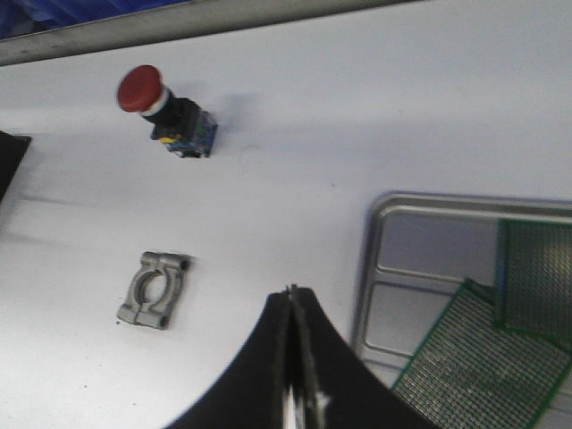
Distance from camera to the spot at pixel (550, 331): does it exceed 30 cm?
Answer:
No
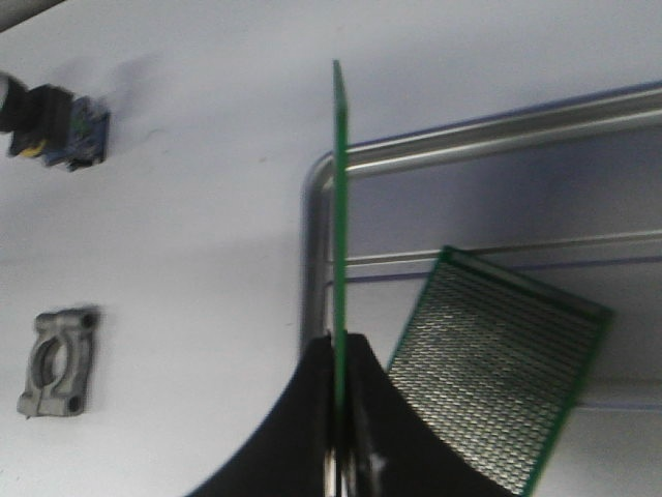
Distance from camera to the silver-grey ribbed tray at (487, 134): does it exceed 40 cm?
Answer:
No
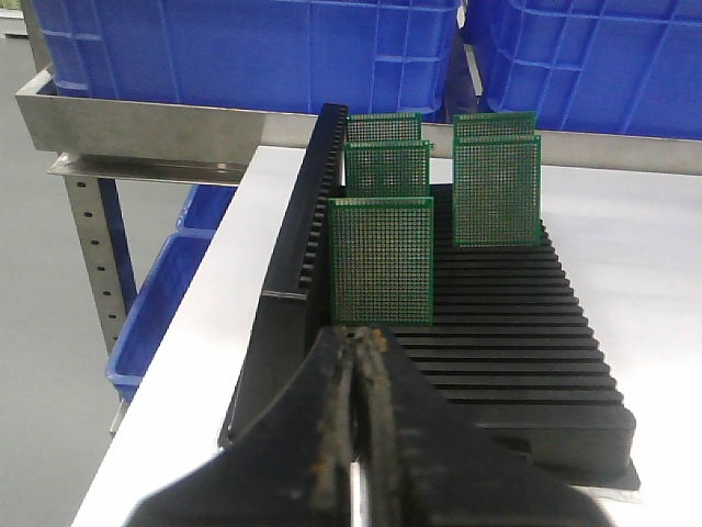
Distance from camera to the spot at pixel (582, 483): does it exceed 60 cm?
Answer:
No
